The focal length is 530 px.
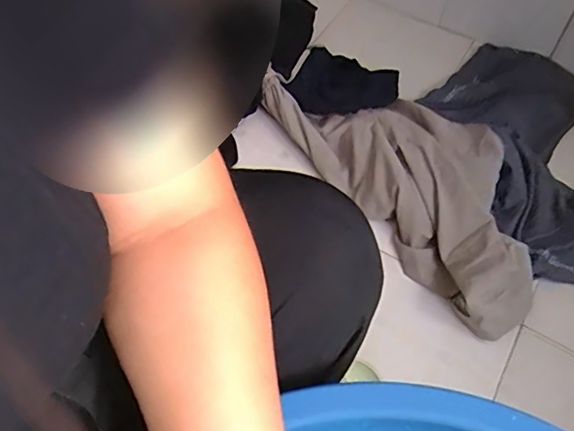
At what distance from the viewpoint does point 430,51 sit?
4.037ft

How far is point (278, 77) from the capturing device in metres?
1.02

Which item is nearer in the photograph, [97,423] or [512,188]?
[97,423]

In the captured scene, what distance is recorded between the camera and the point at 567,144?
122.9cm

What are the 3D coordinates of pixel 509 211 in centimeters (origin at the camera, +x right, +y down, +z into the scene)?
(40.3, -0.8, 94.9)

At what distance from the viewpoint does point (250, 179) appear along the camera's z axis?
402 millimetres

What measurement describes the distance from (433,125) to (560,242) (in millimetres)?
294

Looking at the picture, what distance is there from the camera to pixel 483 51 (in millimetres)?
1181

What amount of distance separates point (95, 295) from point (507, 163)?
33.48 inches

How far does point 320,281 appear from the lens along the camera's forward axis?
0.39 meters

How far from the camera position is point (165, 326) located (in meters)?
0.28

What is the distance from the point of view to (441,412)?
346mm

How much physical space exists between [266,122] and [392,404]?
2.529 feet

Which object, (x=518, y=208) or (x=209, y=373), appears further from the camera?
(x=518, y=208)

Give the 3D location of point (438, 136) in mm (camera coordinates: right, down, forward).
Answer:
(264, -137, 918)

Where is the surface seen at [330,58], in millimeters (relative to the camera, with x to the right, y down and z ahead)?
(90, -322, 1080)

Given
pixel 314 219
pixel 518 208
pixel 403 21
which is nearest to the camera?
pixel 314 219

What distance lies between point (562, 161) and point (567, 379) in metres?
0.62

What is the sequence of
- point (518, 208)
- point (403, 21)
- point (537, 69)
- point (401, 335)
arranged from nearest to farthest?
point (401, 335)
point (518, 208)
point (537, 69)
point (403, 21)

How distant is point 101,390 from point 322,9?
4.160 ft

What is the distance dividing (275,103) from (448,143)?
13.23 inches

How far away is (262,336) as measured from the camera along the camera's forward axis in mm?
305

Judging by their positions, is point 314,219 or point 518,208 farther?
point 518,208
